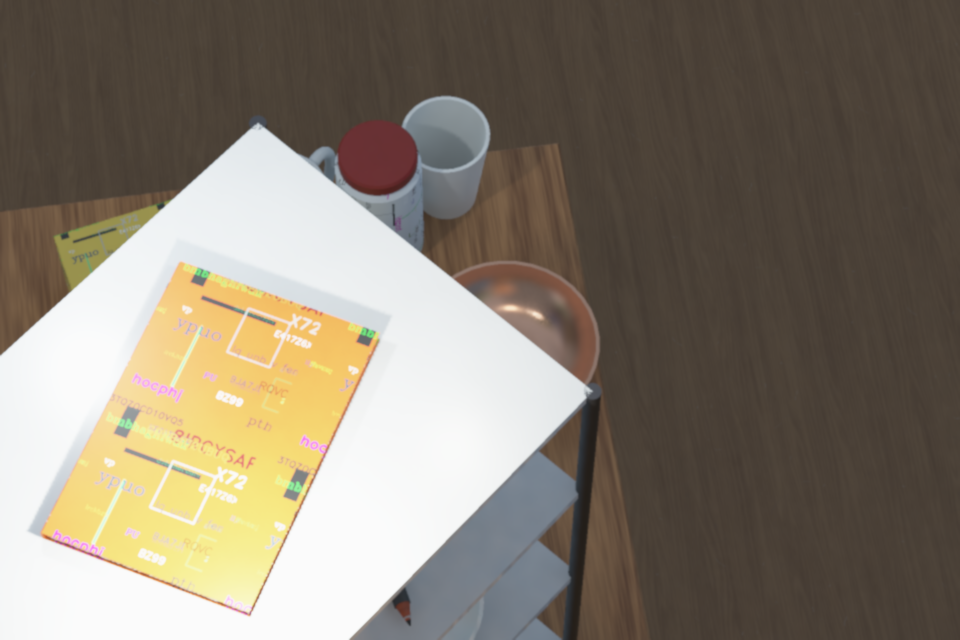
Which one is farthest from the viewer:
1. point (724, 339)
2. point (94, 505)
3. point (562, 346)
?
point (724, 339)

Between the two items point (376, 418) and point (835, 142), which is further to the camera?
point (835, 142)

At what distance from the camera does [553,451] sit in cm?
234.6

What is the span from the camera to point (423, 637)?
6.318 feet

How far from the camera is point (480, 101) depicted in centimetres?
357.8

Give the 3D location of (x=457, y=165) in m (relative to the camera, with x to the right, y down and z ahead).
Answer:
(-0.020, -0.136, 2.461)

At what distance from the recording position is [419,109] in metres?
2.386

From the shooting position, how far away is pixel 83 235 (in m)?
2.346

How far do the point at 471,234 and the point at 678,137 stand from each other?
1.154 m

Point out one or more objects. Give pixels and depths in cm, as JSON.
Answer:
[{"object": "book", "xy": [212, 438], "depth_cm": 181.1}, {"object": "cup", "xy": [449, 153], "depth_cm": 245.0}]

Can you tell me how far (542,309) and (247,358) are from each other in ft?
1.955

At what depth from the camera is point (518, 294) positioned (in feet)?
7.869

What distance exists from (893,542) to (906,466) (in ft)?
0.331

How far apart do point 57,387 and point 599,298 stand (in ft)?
5.466

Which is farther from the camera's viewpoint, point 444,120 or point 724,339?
point 724,339

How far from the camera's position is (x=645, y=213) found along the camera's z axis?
3503 mm

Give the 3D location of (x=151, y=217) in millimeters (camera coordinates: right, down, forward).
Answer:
(-277, -86, 2354)

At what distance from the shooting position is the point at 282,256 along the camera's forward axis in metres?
1.884
